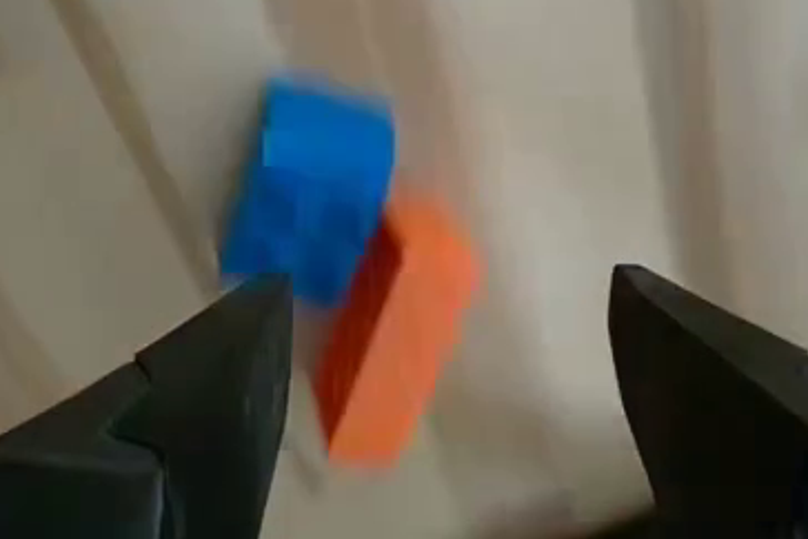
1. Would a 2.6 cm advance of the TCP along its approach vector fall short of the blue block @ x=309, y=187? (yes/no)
Yes.
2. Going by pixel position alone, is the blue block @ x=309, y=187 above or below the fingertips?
The blue block @ x=309, y=187 appears above the fingertips in the image.
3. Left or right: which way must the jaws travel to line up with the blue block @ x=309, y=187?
Left.
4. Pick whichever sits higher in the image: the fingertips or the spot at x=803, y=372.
In the image, the fingertips appear higher than the spot at x=803, y=372.
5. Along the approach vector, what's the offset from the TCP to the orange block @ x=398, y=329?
I'd say 5.4 cm.
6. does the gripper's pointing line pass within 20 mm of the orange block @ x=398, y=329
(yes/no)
No.
